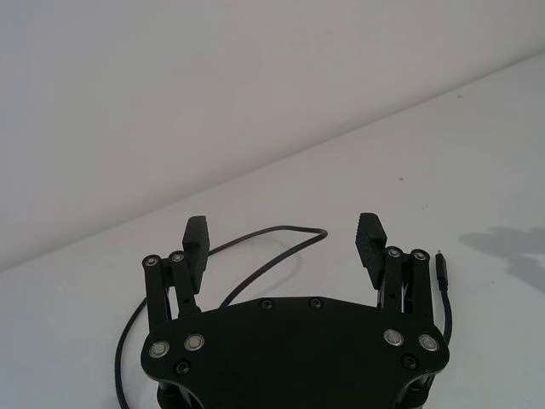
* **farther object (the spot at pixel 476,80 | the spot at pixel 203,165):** spot at pixel 476,80
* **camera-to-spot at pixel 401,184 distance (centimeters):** 44.6
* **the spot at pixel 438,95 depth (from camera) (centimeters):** 63.1
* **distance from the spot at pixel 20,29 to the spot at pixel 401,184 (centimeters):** 47.8
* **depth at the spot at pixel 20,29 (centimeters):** 35.4
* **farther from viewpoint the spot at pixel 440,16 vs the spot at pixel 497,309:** spot at pixel 440,16
